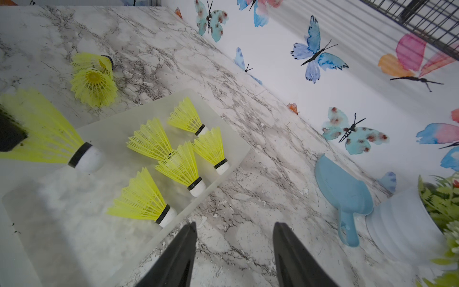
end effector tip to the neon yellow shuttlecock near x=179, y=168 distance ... 157 mm
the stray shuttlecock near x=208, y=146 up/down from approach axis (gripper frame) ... Down: 37 mm
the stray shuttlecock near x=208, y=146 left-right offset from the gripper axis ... Left: 40 mm
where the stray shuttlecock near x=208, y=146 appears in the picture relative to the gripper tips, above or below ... Above
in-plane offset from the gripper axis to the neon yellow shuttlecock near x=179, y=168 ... Left: 76 mm and down: 46 mm
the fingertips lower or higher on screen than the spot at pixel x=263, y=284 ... Higher
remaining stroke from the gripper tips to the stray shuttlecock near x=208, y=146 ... 175 mm
